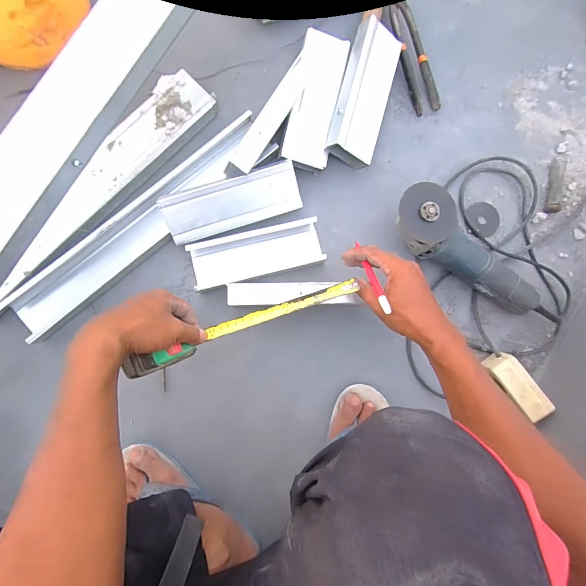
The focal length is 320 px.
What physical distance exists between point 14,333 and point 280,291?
45.6 centimetres

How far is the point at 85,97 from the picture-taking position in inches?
16.72

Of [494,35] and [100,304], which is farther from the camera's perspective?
[494,35]

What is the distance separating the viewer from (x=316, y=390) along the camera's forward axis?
0.54 m

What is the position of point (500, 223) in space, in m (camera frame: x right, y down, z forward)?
(0.376, -0.127, 0.588)

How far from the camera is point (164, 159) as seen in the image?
534 millimetres

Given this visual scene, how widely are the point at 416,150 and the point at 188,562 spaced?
68.3 centimetres

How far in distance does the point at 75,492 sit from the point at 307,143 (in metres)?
0.52

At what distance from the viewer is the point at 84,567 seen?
0.22m

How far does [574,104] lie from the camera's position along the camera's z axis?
613 millimetres

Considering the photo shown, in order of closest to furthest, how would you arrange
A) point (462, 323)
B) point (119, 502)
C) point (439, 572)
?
point (439, 572)
point (119, 502)
point (462, 323)

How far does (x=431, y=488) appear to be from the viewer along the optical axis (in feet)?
0.48

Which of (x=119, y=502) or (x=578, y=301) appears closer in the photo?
(x=119, y=502)

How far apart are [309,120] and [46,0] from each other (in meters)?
0.40

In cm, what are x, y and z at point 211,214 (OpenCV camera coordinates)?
(-13.2, -12.7, 52.3)

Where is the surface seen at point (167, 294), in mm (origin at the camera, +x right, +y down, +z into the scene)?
(-149, 2, 387)

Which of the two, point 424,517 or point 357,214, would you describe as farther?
point 357,214

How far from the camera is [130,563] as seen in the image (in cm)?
34.2

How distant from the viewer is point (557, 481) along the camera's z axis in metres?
0.29

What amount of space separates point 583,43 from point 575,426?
0.69 meters

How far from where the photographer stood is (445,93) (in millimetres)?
595

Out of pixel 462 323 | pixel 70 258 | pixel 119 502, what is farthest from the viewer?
pixel 462 323

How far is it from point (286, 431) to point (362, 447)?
39.1 cm
